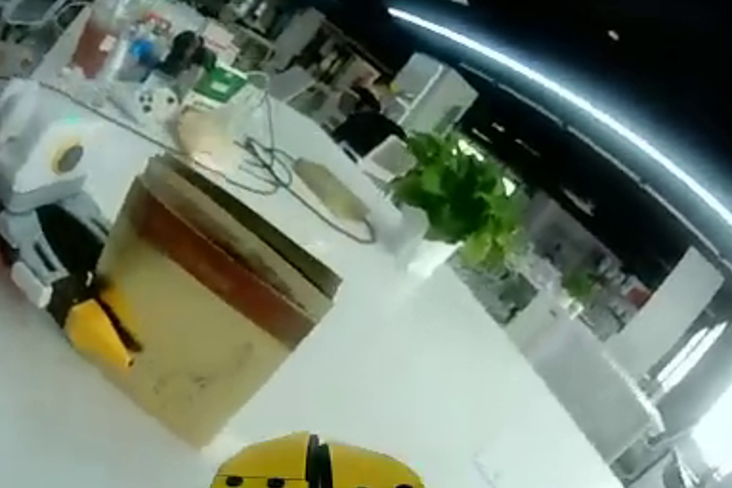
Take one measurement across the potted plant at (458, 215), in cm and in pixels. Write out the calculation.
Real span ≈ 26.0 cm
Edges: (448, 138), (464, 257)
Span in pixels = √((464 - 448)² + (257 - 138)²) = 120 px
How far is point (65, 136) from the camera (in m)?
0.214
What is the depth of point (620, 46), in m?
2.347
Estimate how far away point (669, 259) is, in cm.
413.0
